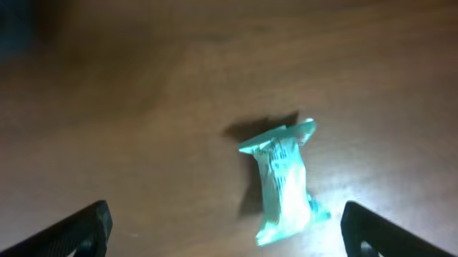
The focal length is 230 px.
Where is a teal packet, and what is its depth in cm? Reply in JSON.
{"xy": [293, 210], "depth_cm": 21.9}
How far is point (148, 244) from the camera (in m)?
0.264
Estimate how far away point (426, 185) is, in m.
0.273
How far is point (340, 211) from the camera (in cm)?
27.0
